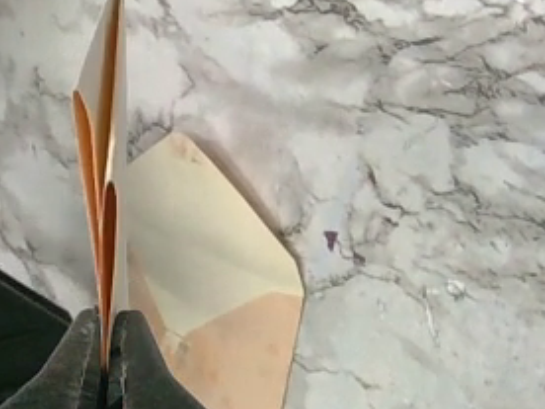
Out of point (77,334) and point (344,8), which is closer in?
Point (77,334)

is the camera less than 6 inches away from point (344,125)
Answer yes or no.
No

What's the distance from my viewpoint to point (364,238)? Round it. Write numbers in words.
Fourteen inches

From this vantage point, how far off is point (358,190)? Round it. Write numbers in words.
Fourteen inches

Find the distance between point (334,24) and the camera. Round it. Write numbers in words.
Fourteen inches

